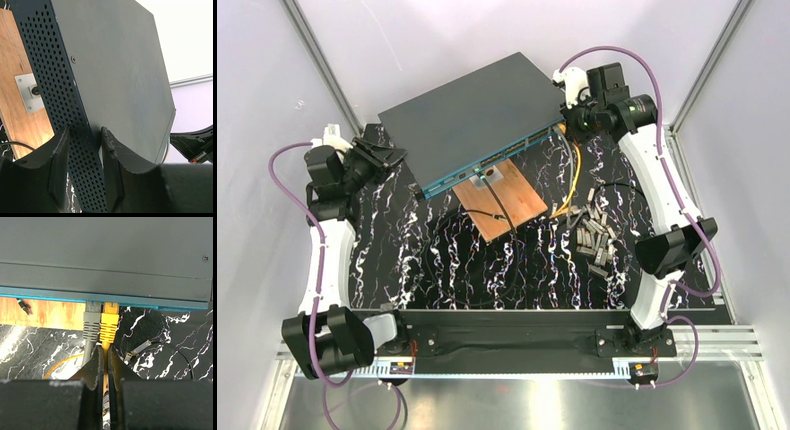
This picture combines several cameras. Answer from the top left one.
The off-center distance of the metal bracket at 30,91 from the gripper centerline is 15.4 cm to the left.
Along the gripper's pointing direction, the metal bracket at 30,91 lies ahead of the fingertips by 24.9 cm.
